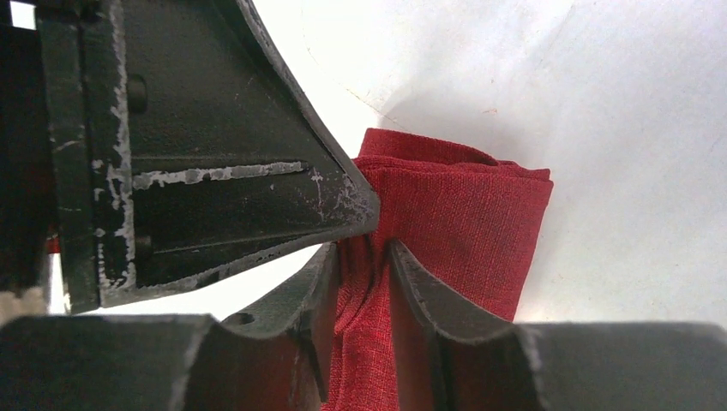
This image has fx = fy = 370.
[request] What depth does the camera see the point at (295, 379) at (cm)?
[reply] 6.1
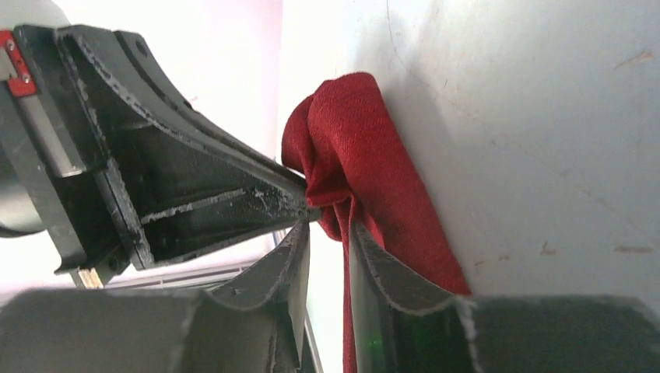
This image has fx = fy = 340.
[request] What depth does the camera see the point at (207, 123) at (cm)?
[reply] 16.0
